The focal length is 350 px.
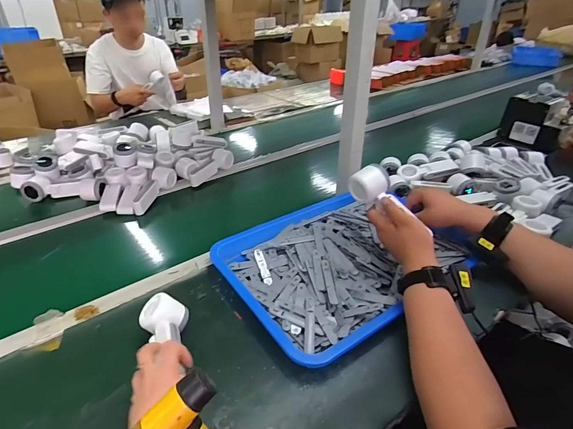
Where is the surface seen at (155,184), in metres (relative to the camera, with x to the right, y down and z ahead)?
(-0.344, -0.079, 0.908)

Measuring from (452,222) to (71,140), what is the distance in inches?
41.73

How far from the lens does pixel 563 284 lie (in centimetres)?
66.5

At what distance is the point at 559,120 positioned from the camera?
4.076 feet

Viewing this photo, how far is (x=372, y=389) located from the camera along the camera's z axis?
1.621 ft

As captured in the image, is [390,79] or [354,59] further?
[390,79]

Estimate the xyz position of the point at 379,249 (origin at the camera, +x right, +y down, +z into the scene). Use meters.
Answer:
(0.179, 0.068, 0.693)

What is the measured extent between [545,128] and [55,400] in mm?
1541

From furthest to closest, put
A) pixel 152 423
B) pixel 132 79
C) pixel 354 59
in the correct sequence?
pixel 132 79
pixel 354 59
pixel 152 423

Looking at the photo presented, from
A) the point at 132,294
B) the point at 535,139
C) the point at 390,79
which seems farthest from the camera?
the point at 390,79

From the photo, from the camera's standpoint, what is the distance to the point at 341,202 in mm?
815

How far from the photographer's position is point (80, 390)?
486 millimetres

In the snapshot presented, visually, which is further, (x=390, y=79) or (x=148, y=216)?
(x=390, y=79)

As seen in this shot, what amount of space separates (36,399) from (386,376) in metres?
0.490

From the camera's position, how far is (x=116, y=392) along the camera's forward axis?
0.485 meters

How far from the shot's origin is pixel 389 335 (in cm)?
54.7

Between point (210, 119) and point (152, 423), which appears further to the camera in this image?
point (210, 119)

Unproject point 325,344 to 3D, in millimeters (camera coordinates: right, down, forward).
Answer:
(57, 194, 530)

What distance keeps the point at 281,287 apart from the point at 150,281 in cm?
25.8

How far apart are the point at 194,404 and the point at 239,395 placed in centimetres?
28.3

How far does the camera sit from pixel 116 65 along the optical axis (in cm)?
170.8

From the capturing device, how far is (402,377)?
1.690 feet

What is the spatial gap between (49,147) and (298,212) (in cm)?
81.9
